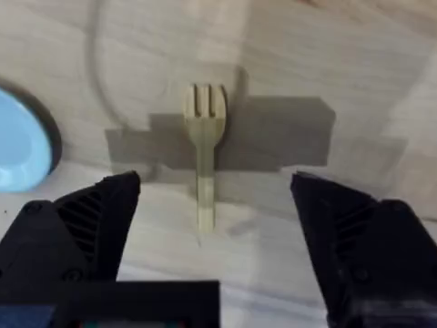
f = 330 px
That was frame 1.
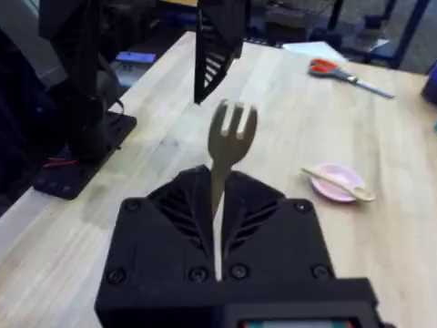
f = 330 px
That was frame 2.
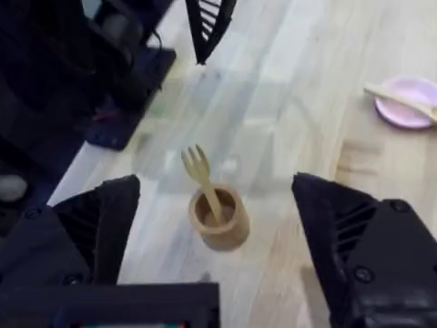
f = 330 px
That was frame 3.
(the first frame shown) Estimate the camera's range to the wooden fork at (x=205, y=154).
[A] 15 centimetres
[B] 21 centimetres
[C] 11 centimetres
B
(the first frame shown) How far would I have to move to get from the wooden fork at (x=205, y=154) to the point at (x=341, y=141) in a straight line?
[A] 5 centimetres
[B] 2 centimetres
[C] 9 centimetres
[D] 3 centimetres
C
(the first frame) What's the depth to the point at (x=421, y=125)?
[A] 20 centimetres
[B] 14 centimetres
A
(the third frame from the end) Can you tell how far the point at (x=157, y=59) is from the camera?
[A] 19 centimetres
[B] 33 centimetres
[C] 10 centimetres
A
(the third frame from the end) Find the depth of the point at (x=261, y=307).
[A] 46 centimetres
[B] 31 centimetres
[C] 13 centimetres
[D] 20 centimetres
B
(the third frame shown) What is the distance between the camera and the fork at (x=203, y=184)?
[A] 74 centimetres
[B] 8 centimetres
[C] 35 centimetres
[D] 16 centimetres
C
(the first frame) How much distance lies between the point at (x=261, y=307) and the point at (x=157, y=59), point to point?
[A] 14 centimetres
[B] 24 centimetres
B
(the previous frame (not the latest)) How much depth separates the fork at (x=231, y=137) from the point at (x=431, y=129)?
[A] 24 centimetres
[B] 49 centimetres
B
